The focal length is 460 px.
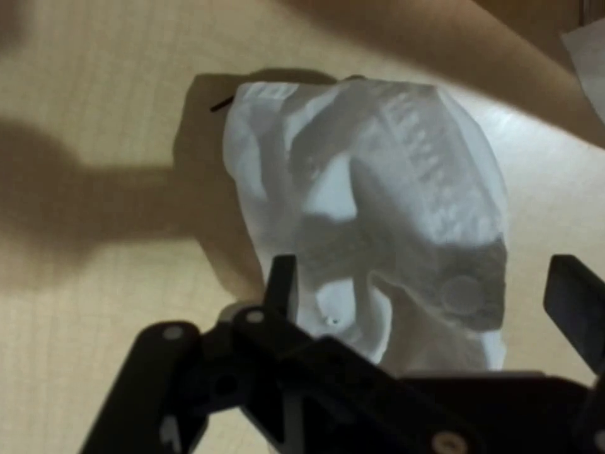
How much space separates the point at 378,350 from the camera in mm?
188

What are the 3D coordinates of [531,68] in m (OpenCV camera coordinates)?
(0.117, -0.081, 0.228)

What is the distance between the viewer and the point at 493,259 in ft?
0.521

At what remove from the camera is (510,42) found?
0.223 meters

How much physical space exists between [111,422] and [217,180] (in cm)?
15.8

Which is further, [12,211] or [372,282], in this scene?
[12,211]

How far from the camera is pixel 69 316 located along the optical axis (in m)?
0.247

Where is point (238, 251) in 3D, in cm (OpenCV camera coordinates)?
(-3.3, 1.3, 24.4)

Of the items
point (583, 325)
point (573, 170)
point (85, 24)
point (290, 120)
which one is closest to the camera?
point (583, 325)

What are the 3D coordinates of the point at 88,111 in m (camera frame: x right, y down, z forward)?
(-0.096, -0.052, 0.217)

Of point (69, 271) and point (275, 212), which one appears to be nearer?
point (275, 212)

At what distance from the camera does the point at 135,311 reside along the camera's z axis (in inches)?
9.80

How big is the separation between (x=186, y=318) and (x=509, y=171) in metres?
0.192

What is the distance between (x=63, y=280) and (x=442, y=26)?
0.224 meters

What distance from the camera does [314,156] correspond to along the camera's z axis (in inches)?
6.61

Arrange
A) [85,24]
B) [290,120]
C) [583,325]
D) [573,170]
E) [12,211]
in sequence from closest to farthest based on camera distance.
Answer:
[583,325] → [290,120] → [85,24] → [12,211] → [573,170]

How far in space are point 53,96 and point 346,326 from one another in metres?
0.163

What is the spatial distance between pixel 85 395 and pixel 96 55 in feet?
0.580

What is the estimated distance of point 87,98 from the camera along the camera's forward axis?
0.705 feet

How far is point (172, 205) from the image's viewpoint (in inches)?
9.19

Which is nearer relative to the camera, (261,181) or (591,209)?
(261,181)

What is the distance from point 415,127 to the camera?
0.159 metres

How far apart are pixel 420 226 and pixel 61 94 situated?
0.167 m
